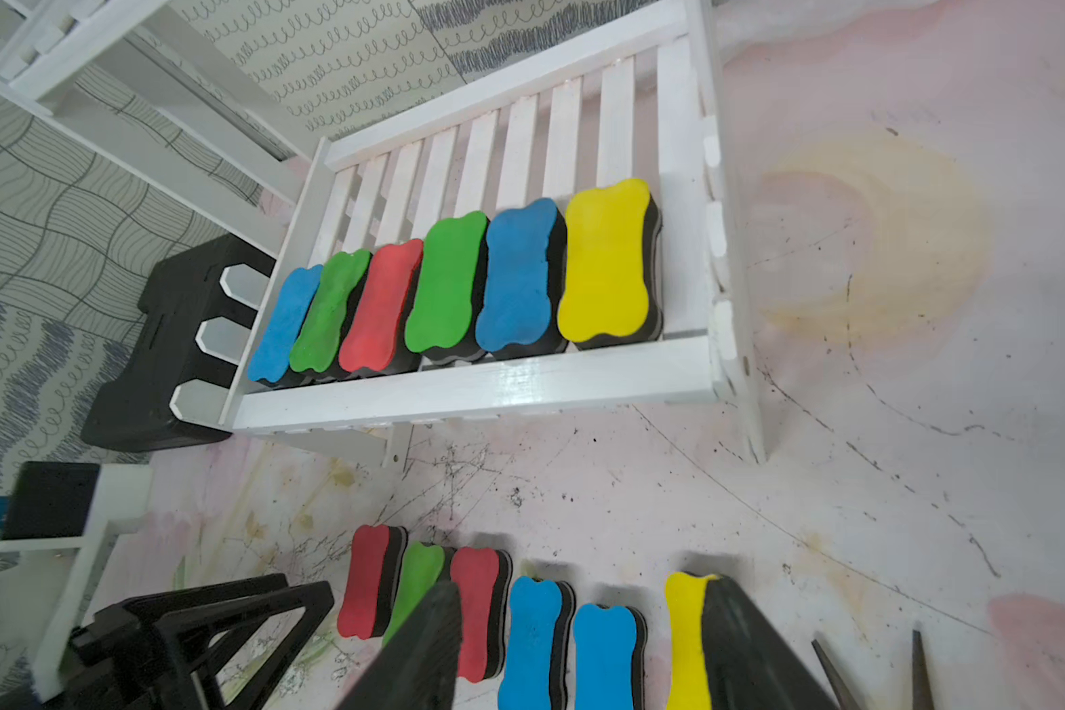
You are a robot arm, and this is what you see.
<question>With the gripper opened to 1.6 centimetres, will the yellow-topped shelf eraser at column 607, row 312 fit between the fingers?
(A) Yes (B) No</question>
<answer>B</answer>
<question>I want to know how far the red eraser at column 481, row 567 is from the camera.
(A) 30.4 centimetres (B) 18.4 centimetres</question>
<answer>A</answer>
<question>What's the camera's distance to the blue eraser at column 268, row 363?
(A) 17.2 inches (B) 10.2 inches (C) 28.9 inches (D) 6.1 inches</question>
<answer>B</answer>
